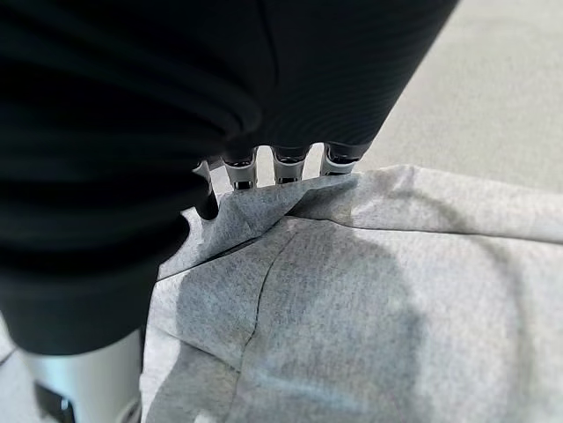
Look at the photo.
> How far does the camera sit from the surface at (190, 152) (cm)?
6.1
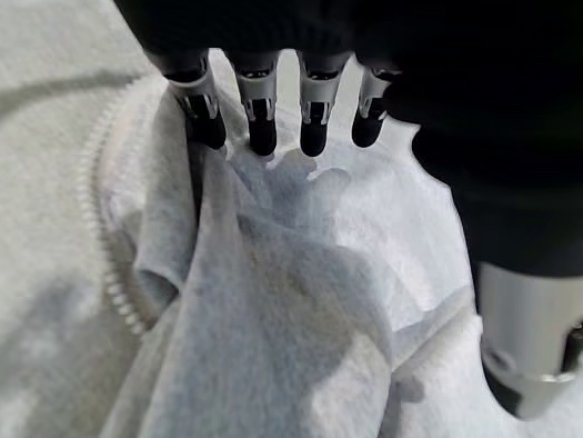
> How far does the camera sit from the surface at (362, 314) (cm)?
14.6
